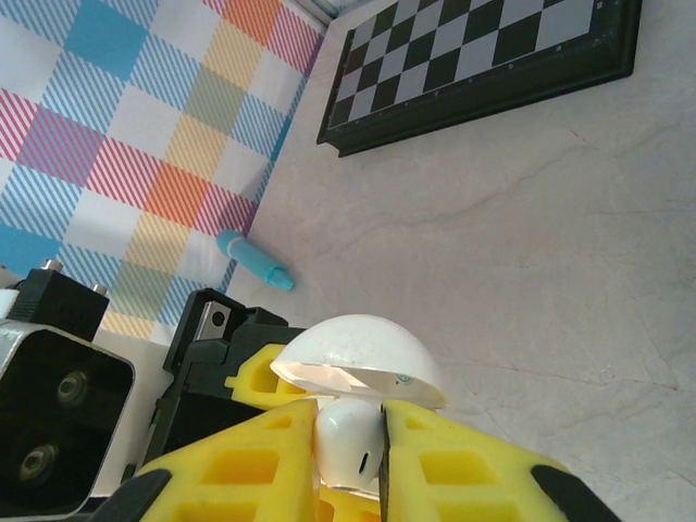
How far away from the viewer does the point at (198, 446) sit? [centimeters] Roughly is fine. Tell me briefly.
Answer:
Roughly 7 cm.
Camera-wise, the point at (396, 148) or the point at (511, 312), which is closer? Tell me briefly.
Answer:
The point at (511, 312) is closer to the camera.
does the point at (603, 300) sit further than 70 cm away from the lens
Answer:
No
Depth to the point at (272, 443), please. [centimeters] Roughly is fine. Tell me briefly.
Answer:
Maybe 7 cm.
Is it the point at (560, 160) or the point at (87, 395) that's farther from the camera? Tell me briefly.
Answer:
The point at (560, 160) is further.
